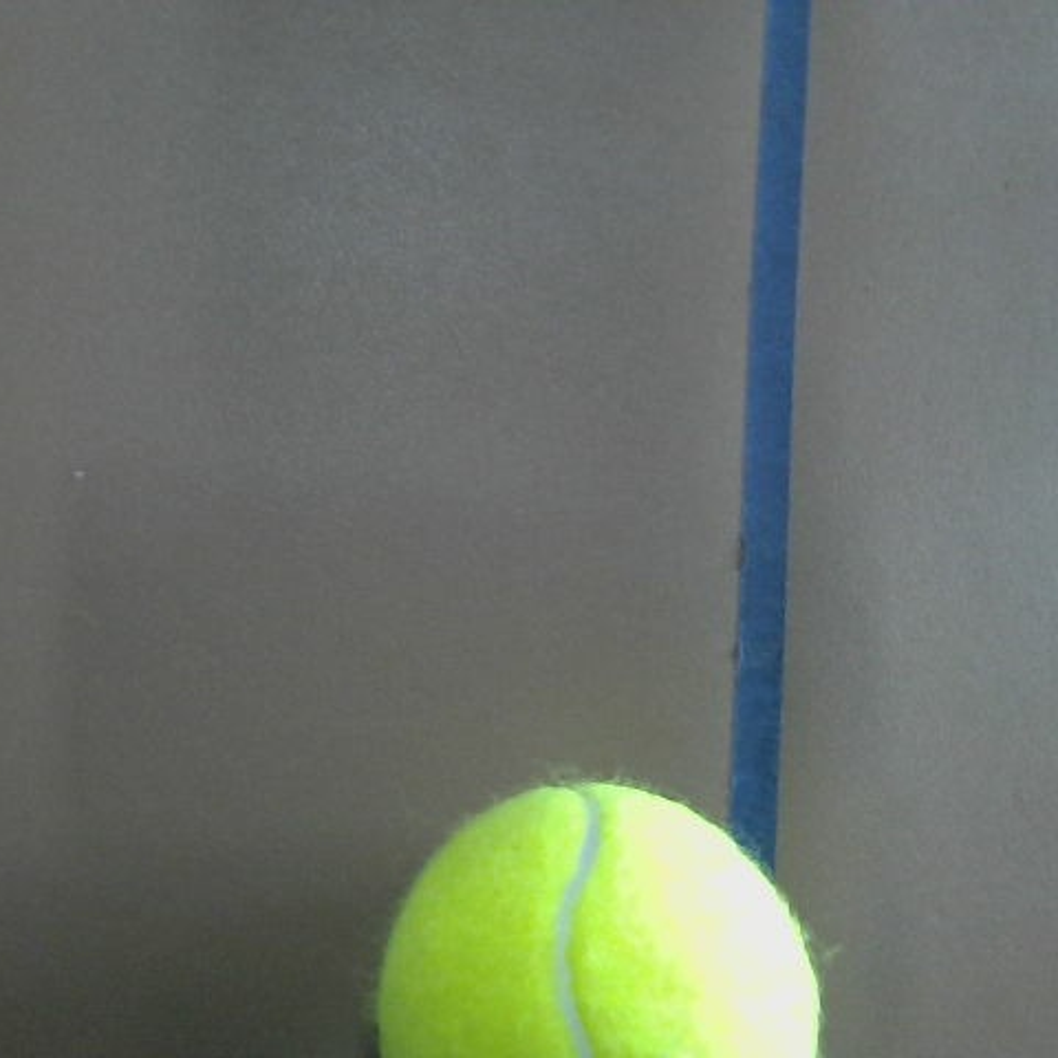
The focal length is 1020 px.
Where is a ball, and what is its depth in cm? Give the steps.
Position in the image: (589, 920)
Opposite edges: (397, 920), (794, 920)
Span in the image = 794 - 397 = 397 px
Actual span ≈ 6.0 cm
Distance from the camera = focal length * actual span / span in the image = 1020 * 6.0 / 397 = 15.4 cm
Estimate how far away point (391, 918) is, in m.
0.20
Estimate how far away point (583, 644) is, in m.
0.21
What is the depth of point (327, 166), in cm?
20.8
